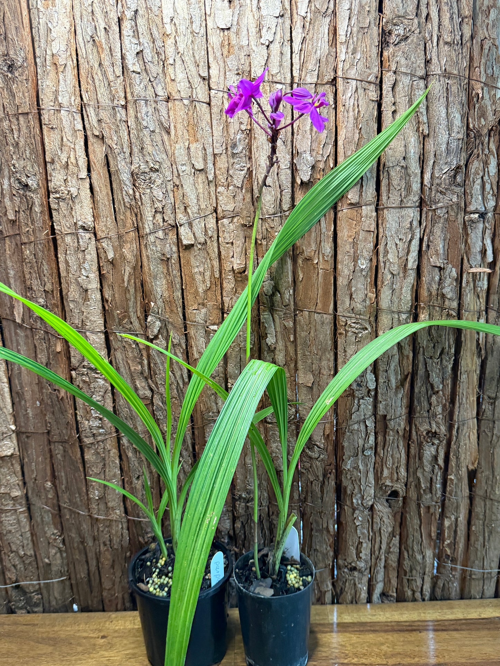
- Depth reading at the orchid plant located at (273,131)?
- 19.0 in
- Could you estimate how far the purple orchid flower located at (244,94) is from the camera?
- 19.2 in
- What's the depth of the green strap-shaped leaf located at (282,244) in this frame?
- 22.1 in
